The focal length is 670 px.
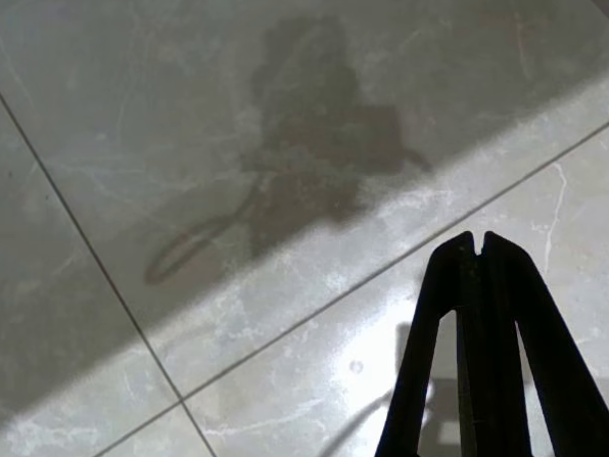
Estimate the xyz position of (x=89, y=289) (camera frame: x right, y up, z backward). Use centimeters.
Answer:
(-21.6, -6.6, -72.9)

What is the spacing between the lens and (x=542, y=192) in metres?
0.658

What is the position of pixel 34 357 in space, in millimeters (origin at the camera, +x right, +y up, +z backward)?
(-272, -135, -728)

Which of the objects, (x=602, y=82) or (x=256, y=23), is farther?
(x=256, y=23)

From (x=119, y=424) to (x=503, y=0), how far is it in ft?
1.949

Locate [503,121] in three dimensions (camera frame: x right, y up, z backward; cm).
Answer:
(20.7, 11.2, -68.1)

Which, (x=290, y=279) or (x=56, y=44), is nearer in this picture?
(x=290, y=279)

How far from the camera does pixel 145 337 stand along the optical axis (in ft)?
2.319

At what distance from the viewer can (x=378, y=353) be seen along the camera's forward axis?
657 millimetres

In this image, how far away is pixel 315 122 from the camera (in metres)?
0.721

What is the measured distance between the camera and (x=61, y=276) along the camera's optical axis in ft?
2.420

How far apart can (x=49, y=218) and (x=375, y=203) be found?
13.42 inches

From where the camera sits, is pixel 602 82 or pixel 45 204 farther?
pixel 45 204

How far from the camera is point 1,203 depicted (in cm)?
76.7

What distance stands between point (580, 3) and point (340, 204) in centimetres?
33.3

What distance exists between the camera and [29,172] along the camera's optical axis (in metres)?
0.768

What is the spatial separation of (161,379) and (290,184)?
238mm

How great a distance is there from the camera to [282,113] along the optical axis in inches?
28.71

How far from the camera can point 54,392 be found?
0.717m

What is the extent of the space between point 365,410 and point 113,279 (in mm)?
292

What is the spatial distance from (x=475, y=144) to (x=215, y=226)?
0.282 metres
